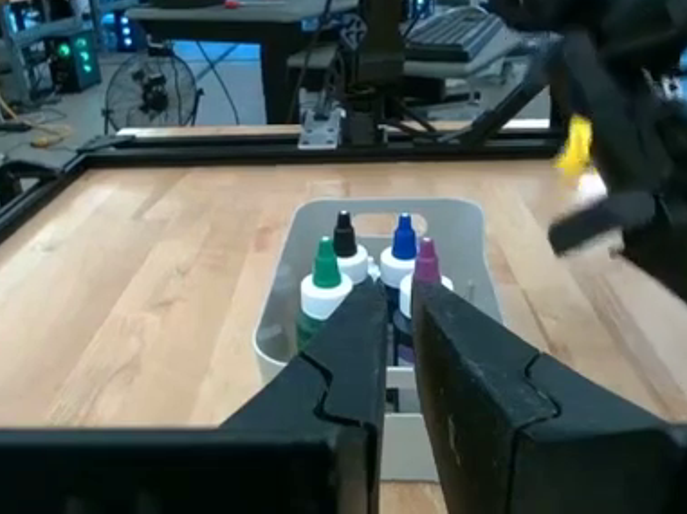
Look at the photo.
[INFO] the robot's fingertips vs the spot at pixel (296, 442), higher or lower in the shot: higher
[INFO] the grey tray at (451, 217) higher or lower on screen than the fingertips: higher
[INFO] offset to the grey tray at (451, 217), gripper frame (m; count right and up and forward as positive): [+0.073, -0.108, +0.307]
